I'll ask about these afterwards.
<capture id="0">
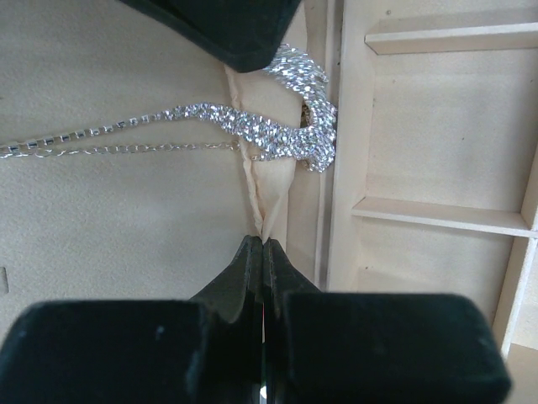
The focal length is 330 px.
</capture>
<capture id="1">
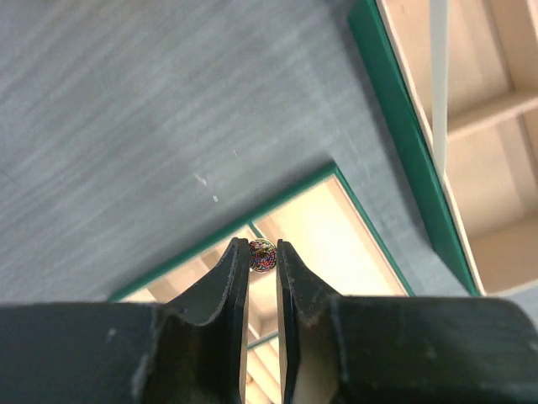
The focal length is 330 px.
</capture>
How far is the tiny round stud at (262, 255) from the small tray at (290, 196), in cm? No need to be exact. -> about 7 cm
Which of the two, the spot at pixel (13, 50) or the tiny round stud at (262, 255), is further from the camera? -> the spot at pixel (13, 50)
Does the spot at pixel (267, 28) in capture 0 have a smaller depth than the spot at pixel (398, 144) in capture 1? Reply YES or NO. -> YES
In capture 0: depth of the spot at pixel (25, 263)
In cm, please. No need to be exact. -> about 10 cm
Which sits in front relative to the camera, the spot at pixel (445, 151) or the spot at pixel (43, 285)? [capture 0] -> the spot at pixel (43, 285)
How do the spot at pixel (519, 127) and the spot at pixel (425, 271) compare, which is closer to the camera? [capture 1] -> the spot at pixel (519, 127)
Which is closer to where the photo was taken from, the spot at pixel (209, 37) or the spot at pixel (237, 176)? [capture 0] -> the spot at pixel (209, 37)
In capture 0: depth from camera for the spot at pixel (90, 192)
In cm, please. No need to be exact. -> about 11 cm
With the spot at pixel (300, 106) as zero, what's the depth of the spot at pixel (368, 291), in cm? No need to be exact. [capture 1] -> about 4 cm
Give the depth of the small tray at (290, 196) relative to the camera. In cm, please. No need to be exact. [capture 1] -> about 22 cm
